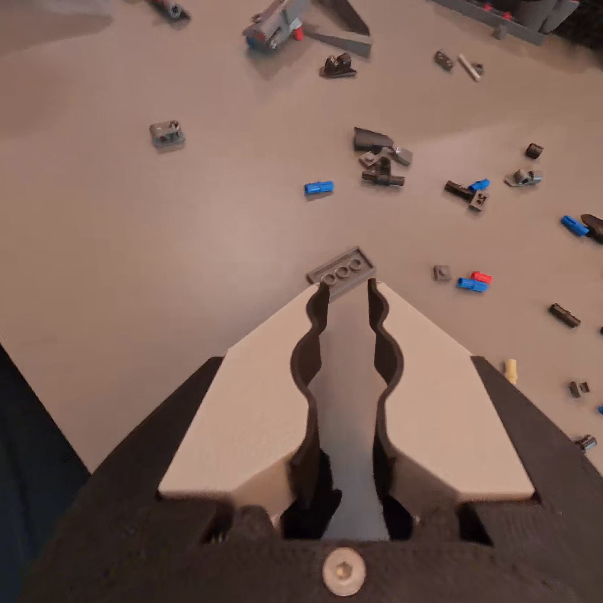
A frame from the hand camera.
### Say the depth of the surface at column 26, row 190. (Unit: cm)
around 18.5 cm

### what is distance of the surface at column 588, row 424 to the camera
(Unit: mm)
around 154 mm

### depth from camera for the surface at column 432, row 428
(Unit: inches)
around 2.8 in

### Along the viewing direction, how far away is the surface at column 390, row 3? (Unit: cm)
around 27.5 cm

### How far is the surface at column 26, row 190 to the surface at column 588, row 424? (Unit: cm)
around 28.3 cm

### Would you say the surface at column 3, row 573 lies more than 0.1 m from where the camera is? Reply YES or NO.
YES

